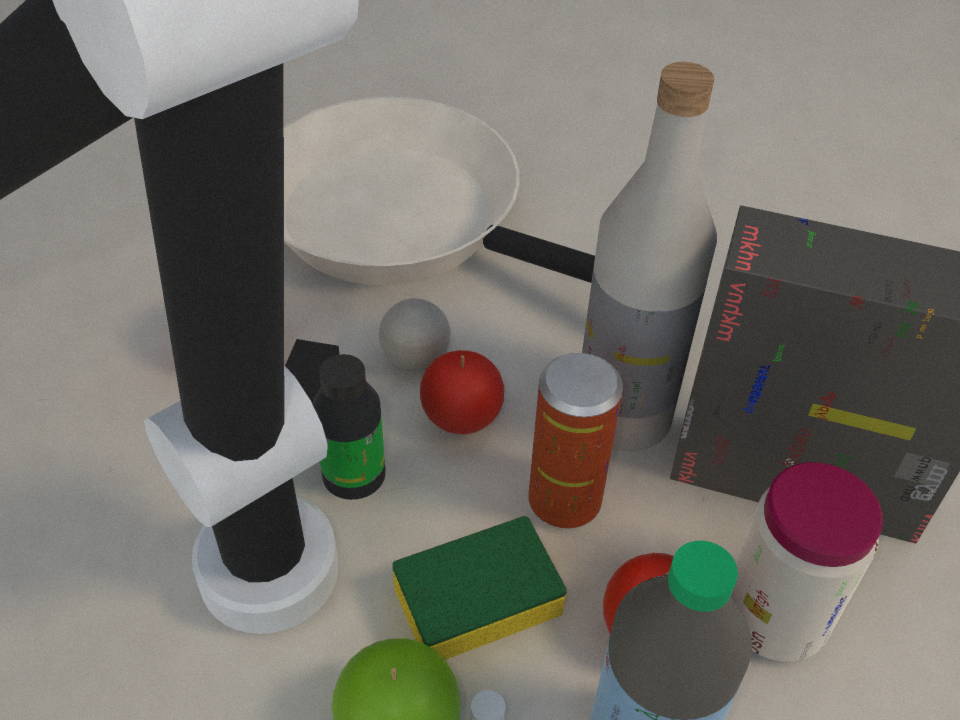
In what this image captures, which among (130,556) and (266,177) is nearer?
(266,177)

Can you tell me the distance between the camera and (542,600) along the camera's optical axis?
2.218 ft

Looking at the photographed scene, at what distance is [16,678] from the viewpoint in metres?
0.67

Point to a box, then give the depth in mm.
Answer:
[829, 366], 653 mm

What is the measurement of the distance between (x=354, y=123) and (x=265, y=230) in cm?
62.2

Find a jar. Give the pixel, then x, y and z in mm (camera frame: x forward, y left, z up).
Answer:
(805, 558), at (599, -184, -112)

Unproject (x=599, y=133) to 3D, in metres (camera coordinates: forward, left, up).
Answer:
(1.065, -0.120, 0.228)

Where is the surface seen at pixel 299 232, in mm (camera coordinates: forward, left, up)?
(950, 162, 114)

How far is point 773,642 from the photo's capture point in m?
0.67

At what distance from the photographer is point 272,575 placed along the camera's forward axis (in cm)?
67.4

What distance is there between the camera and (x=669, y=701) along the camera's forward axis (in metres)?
0.51

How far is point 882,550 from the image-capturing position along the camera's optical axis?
744 millimetres

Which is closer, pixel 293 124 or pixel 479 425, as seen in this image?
pixel 479 425

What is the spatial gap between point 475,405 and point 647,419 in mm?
126

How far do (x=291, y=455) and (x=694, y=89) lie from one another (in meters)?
0.30

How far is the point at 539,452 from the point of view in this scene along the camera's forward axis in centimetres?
70.2

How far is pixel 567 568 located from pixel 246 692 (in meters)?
0.23

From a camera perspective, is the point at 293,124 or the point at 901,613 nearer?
the point at 901,613

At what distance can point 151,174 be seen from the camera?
0.40 meters
